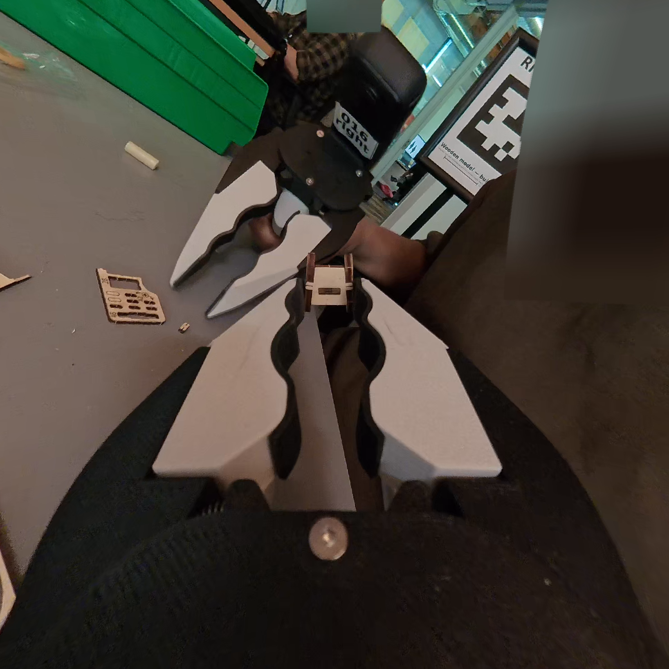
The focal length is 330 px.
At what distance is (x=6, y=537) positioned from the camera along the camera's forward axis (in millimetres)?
105

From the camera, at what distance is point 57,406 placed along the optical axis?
133 mm

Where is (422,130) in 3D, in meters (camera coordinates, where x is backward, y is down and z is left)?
(-3.786, -2.471, -1.053)

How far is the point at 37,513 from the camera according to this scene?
112 mm

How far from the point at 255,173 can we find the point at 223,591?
0.737ft

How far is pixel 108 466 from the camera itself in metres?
0.07

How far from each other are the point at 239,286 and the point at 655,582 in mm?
242

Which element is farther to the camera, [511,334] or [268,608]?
[511,334]

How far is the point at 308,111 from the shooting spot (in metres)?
1.70

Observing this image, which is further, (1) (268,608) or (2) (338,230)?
(2) (338,230)

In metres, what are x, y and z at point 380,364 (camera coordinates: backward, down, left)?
(-0.097, 0.008, -0.013)

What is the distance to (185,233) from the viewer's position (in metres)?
0.26

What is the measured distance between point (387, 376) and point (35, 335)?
0.505 ft

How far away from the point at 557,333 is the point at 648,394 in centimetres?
5.4

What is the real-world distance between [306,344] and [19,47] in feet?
1.15

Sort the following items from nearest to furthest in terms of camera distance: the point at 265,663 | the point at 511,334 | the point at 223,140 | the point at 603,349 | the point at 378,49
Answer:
the point at 265,663 < the point at 378,49 < the point at 603,349 < the point at 511,334 < the point at 223,140

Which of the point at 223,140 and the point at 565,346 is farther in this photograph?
the point at 223,140

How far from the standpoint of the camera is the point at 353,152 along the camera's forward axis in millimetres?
241

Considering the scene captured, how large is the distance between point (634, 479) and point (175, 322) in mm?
250

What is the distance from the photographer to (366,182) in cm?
24.2

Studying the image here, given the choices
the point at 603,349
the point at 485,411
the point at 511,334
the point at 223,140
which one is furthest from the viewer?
the point at 223,140

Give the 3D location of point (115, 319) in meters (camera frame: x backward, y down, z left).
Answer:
(-0.169, -0.009, 0.113)

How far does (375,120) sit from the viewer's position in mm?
193
